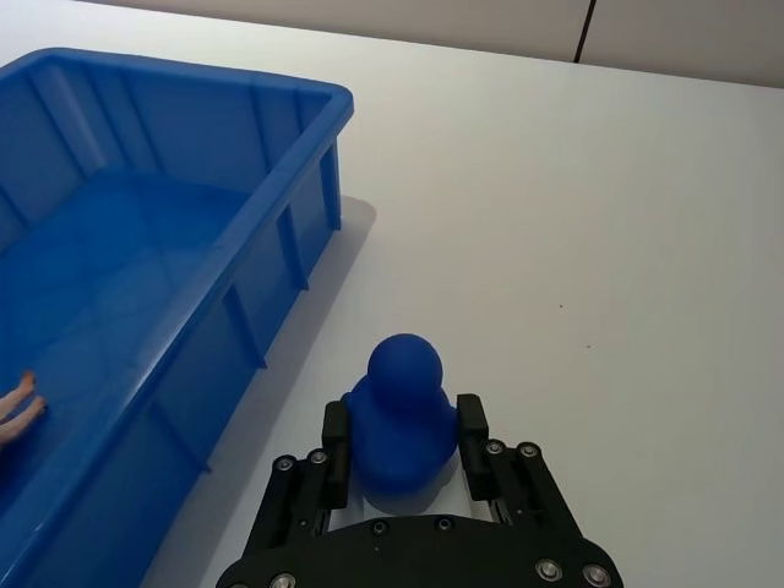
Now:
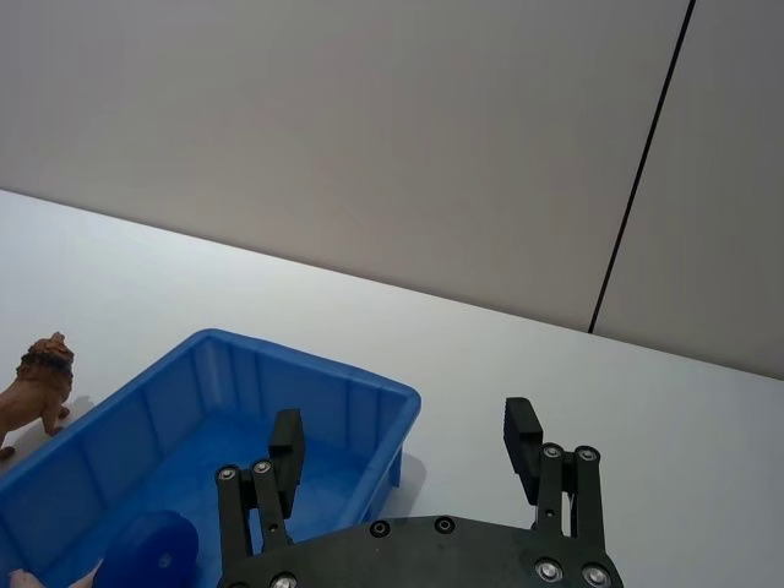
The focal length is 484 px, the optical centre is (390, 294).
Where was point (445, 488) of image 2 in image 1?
[399, 227]
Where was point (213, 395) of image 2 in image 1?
[89, 151]
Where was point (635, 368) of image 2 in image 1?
[630, 93]
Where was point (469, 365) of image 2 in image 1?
[427, 105]
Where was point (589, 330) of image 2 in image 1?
[575, 59]
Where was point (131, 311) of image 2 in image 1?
out of view
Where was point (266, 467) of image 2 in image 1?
on the gripper
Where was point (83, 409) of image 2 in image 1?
out of view
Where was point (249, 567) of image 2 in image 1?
on the gripper
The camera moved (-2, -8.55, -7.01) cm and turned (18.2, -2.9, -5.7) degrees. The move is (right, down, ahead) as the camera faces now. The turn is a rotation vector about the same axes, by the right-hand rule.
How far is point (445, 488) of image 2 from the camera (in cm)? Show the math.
Same point in image 1: (399, 227)
Lens distortion: small
Without the rotation = (399, 227) rotated by (-18.2, 2.9, 5.7) degrees = (423, 384)
Parallax in y = 384 − 488 = -104 px
Pixels from centre = 384 − 294 = 90 px
Depth = (focal length × move down − pixels from centre × move ahead) ÷ parallax = (484 × (-8.55) − 90 × (-7.01)) ÷ (-104) = (-4138.2 − (-630.9)) ÷ (-104) = -3507.3 ÷ (-104) = 33.7 cm
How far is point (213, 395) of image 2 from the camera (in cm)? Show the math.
Same point in image 1: (89, 151)
Lens distortion: small
Without the rotation = (89, 151) rotated by (-18.2, 2.9, 5.7) degrees = (142, 285)
Parallax in y = 285 − 395 = -110 px
Pixels from centre = 285 − 294 = -9 px
Depth = (focal length × move down − pixels from centre × move ahead) ÷ parallax = (484 × (-8.55) − (-9) × (-7.01)) ÷ (-110) = (-4138.2 − 63.09) ÷ (-110) = -4201.29 ÷ (-110) = 38.2 cm
